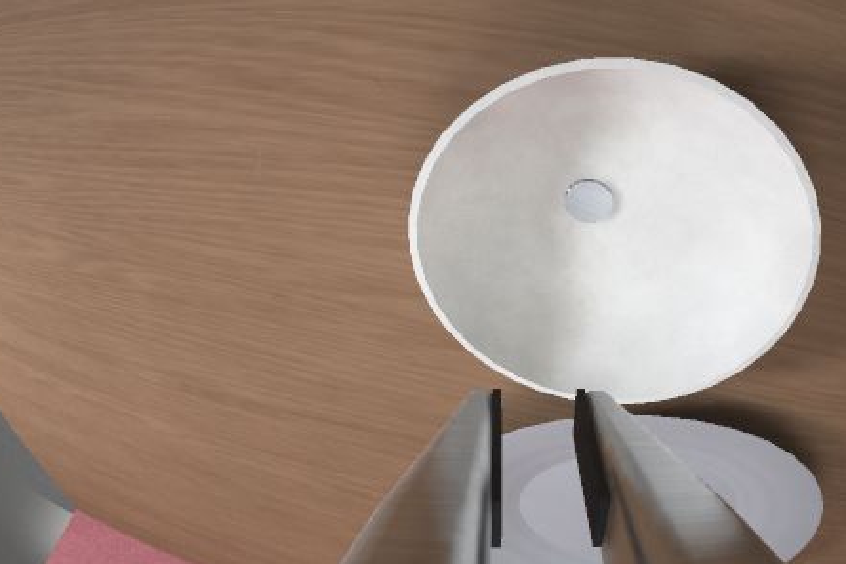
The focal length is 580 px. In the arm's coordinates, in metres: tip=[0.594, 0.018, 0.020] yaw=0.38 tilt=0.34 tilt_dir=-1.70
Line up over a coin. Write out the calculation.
Coin: at (589, 201)
Spot straight below the gripper: (572, 193)
Offset right in the picture ≈ 0.007 m
Offset up in the picture ≈ -0.003 m
Picture right, in the arm's axes = (cos(yaw), sin(yaw)) = (cos(0.38), sin(0.38)) = (0.929, 0.371)
Picture up, in the arm's axes = (-sin(yaw), cos(yaw)) = (-0.371, 0.929)
Move = offset right × picture right + offset up × picture up = 0.007 × (0.929, 0.371) + (-0.003) × (-0.371, 0.929) = (0.008, 0.000) m
Goal = tip + move = (0.594, 0.018) + (0.008, 0.000) = (0.602, 0.018) m
Length of the move = √(0.008² + 0.000²) = 0.008 m
Lined up before moving (within 0.02 m)? 0.008 < 0.02, so yes
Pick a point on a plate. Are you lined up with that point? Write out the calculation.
Plate: at (559, 515)
Spot straight below the gripper: (572, 193)
Offset right in the picture ≈ 0.017 m, ignoring height (the point only appears left of the landing spot because of the viewpoint)
Offset up in the picture ≈ -0.236 m
Picture right, in the arm's axes = (cos(yaw), sin(yaw)) = (cos(0.38), sin(0.38)) = (0.929, 0.371)
Picture up, in the arm's axes = (-sin(yaw), cos(yaw)) = (-0.371, 0.929)
Move = offset right × picture right + offset up × picture up = 0.017 × (0.929, 0.371) + (-0.236) × (-0.371, 0.929) = (0.103, -0.213) m
Goal = tip + move = (0.594, 0.018) + (0.103, -0.213) = (0.697, -0.195) m
Length of the move = √(0.103² + (-0.213)²) = 0.237 m
Lined up (within 0.02 m)? 0.237 ≥ 0.02, so no
